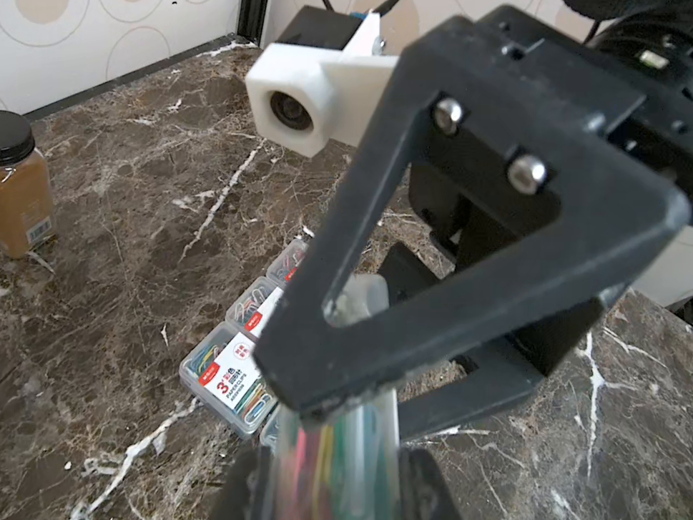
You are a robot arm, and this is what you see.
In this picture, how far from the camera is point (538, 26)?
=> 119 mm.
How far from point (95, 316) is point (538, 26)?
=> 370 mm.
distance camera point (45, 314)
=> 367 mm.
How much farther from the camera is point (95, 316) than point (634, 252)?
=> 285 mm.
